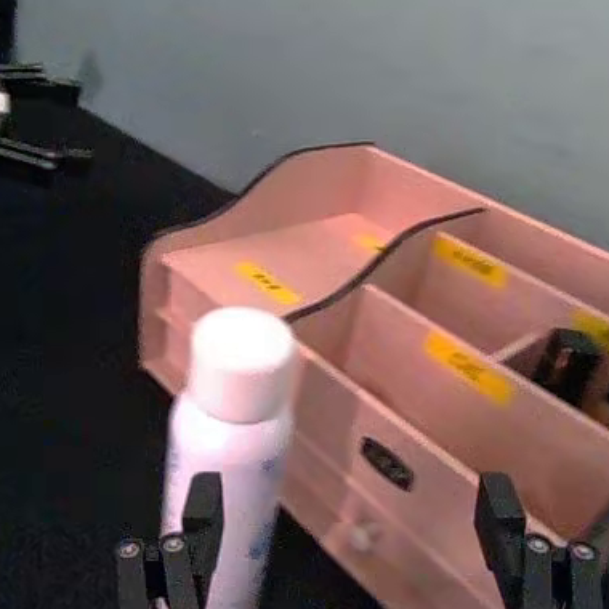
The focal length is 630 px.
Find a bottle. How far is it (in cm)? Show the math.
Pixel: (231, 420)
Endpoints: (167, 463), (280, 483)
Size in pixels = sqrt((280 - 167)**2 + (483 - 463)**2) = 115 px
True size ~ 4.1 cm
Depth = focal length * true size / size in pixels = 630 * 4.1 / 115 = 22.5 cm
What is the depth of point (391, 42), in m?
0.520
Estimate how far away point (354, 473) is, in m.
0.298
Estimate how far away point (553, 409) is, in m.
0.277
